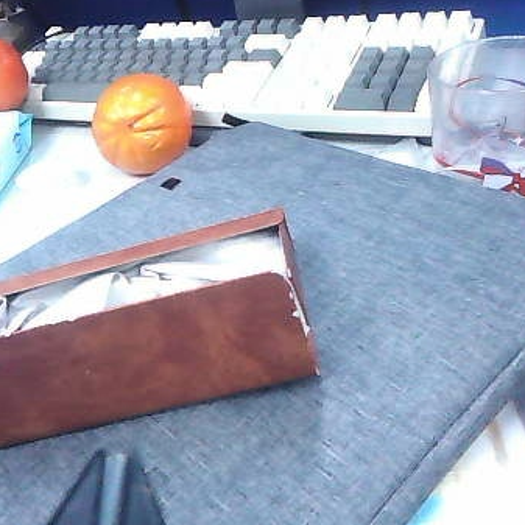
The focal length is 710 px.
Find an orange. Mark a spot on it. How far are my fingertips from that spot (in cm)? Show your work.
Where the fingertips would meet: at (114, 462), depth ~ 9.6 cm
Orange: at (142, 120), depth ~ 51.8 cm
Ahead = object depth - fingertip depth = 51.8 - 9.6 = 42.2 cm
Right of the fingertips ~ -1.9 cm
Down from the fingertips ~ -8.5 cm
Total distance = sqrt(ahead**2 + right**2 + down**2) = sqrt(42.2**2 + (-1.9)**2 + (-8.5)**2) = 43.1 cm
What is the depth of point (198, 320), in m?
0.269
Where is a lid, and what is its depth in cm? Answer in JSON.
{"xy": [117, 363], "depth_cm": 28.2}
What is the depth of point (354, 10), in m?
0.642
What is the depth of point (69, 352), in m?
0.279
